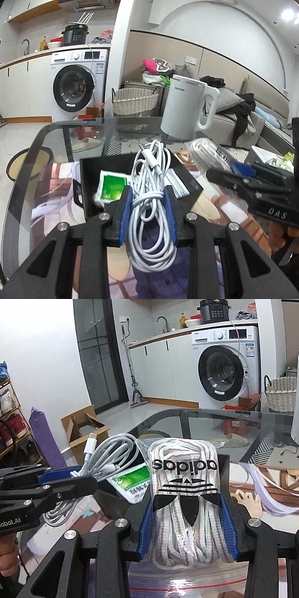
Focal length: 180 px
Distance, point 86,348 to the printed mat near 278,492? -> The distance separating point 86,348 and the printed mat near 278,492 is roughly 245.6 centimetres.
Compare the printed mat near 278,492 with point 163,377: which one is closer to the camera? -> In this photo, of the printed mat near 278,492 and point 163,377, the one closer to the camera is the printed mat near 278,492.
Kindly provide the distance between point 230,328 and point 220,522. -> The direct distance between point 230,328 and point 220,522 works out to 145.5 centimetres.
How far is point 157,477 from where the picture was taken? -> The camera depth at point 157,477 is 10.9 centimetres.
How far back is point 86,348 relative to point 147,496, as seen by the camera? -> The camera's distance to point 86,348 is greater than its distance to point 147,496 by 183.1 centimetres.
